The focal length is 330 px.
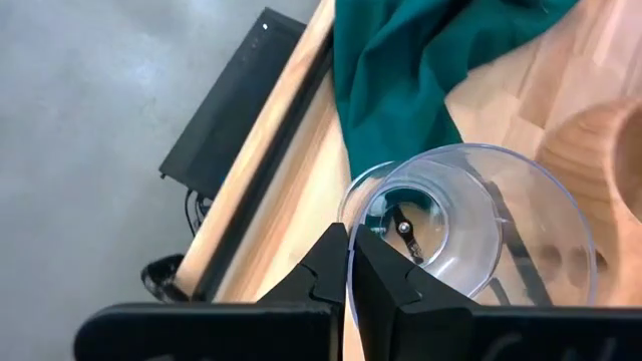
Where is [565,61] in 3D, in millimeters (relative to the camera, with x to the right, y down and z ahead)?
(314, -158, 416)

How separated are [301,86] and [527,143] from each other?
0.283 m

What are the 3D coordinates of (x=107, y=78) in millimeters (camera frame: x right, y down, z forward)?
(-796, -388, 1189)

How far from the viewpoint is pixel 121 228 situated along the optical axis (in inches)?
44.18

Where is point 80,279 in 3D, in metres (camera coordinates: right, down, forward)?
(-0.814, 0.322, 1.079)

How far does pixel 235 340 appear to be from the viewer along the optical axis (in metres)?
0.035

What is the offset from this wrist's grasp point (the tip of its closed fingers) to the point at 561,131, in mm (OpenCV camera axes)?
(142, -52, 96)

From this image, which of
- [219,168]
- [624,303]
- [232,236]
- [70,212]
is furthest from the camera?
[70,212]

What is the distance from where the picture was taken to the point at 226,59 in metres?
1.255

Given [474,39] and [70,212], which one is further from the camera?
[70,212]

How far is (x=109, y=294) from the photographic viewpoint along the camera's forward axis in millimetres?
1086

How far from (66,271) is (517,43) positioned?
1373 millimetres

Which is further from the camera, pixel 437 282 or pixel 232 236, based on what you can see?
pixel 232 236

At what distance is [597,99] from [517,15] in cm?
16.1

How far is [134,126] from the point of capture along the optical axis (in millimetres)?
1177

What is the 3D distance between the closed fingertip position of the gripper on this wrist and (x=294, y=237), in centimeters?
24.3

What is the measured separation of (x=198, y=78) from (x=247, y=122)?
0.654 meters

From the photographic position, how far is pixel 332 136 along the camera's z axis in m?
0.368

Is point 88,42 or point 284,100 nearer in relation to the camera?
point 284,100

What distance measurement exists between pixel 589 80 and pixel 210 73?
3.833 ft

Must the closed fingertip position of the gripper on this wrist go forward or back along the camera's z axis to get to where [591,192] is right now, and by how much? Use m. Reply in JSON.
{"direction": "forward", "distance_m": 0.069}

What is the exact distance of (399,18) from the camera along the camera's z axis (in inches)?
13.30

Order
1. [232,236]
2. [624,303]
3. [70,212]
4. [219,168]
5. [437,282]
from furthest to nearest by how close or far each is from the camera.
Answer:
[70,212] > [219,168] > [232,236] > [624,303] > [437,282]

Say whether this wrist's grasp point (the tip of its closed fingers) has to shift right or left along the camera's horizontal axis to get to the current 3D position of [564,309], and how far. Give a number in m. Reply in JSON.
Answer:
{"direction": "right", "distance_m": 0.017}

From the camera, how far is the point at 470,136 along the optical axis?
0.389 meters

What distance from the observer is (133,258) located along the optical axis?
111.3 cm

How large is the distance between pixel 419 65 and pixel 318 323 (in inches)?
14.33
